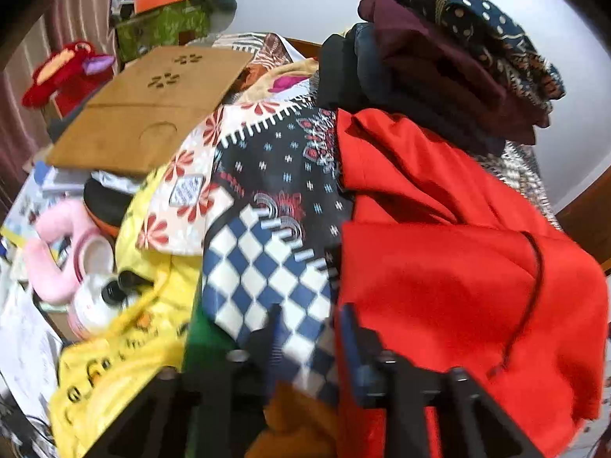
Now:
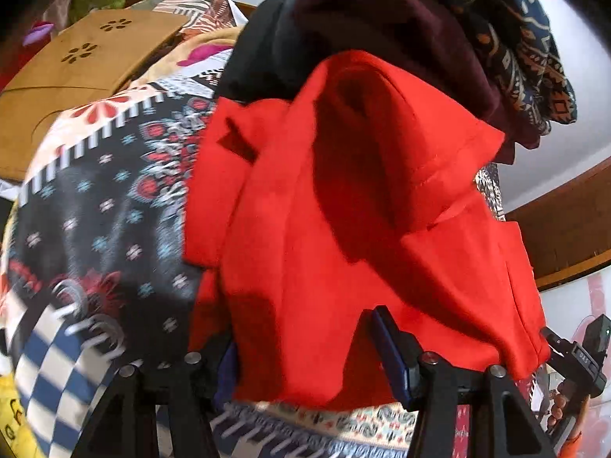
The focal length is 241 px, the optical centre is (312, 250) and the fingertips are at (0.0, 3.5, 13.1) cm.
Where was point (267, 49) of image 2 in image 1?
[354, 80]
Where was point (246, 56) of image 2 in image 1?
[337, 84]
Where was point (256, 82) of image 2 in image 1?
[354, 102]
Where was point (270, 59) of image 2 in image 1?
[359, 86]
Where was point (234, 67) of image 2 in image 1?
[328, 92]
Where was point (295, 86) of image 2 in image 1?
[383, 103]
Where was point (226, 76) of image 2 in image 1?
[321, 99]
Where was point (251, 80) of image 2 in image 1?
[348, 100]
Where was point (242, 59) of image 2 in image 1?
[334, 86]
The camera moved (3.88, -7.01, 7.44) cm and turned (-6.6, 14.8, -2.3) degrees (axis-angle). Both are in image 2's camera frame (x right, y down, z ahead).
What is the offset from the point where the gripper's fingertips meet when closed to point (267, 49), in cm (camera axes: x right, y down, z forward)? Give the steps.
Match in image 1: (354, 80)
Lens distortion: too large to triangulate
Depth by eye: about 14.4 cm
Right of the camera: about -3.7 cm
Down from the camera: about -16.5 cm
Offset = (right, down, depth) - fingertips = (-3.7, -16.5, 14.4) - (0.0, 3.5, 13.1) = (-3.7, -20.0, 1.3) cm
Between the fingers? no
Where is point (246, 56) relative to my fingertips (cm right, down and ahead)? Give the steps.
Match in image 1: (337, 84)
Lens distortion: too large to triangulate
Depth by eye: about 16.0 cm
Right of the camera: about -6.0 cm
Down from the camera: about -17.7 cm
Offset = (right, down, depth) - fingertips = (-6.0, -17.7, 16.0) - (0.0, 3.5, 13.1) = (-6.0, -21.2, 2.9) cm
Between the fingers? no
